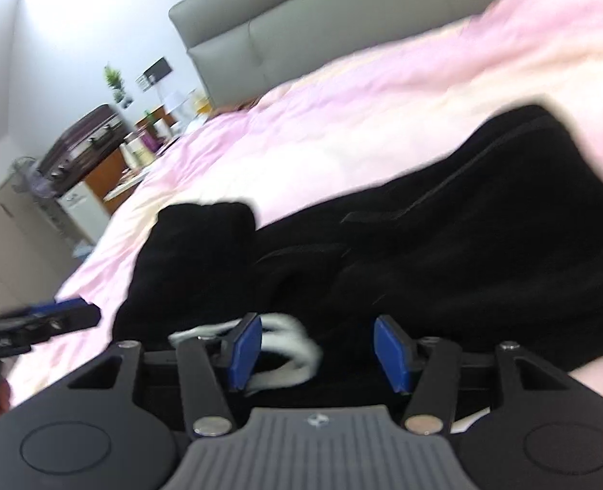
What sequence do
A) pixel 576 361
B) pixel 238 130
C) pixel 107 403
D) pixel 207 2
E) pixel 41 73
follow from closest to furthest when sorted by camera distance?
pixel 107 403
pixel 576 361
pixel 238 130
pixel 207 2
pixel 41 73

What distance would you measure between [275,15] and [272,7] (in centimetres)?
4.1

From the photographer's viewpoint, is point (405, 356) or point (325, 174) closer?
point (405, 356)

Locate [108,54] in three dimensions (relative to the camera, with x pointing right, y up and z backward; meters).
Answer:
(-1.005, 0.966, -1.464)

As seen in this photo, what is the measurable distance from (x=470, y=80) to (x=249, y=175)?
0.384m

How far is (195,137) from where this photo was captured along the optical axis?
2.969ft

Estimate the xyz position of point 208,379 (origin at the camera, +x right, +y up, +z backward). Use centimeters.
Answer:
(-2.1, -3.0, -7.6)

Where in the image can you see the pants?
[444,240]

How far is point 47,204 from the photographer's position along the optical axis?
2.282 m

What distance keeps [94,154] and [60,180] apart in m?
0.321

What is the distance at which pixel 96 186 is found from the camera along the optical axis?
5.240 feet

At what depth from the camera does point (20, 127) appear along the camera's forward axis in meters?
2.046

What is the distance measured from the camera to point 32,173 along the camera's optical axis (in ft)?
6.305

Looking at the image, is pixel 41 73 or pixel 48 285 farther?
pixel 48 285

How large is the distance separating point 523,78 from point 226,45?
1.062 meters

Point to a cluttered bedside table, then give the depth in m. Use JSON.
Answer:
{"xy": [132, 144], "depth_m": 1.466}

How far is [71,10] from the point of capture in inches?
51.12

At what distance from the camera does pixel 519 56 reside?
15.43 inches

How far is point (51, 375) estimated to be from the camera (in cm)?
44.8

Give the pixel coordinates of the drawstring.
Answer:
[286,346]
